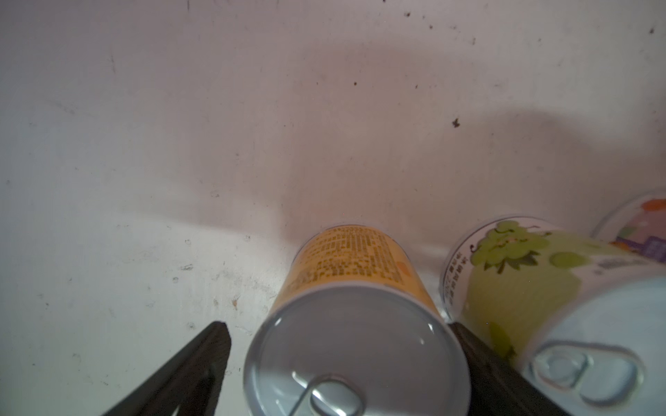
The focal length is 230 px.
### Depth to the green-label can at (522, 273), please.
Approx. 8.7 cm.

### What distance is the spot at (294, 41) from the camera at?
Approx. 11.3 cm.

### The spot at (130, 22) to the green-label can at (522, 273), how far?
Approx. 20.6 cm.

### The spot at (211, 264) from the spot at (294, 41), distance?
Approx. 12.3 cm.

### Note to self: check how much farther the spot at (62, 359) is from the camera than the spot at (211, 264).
Approx. 2.1 cm.

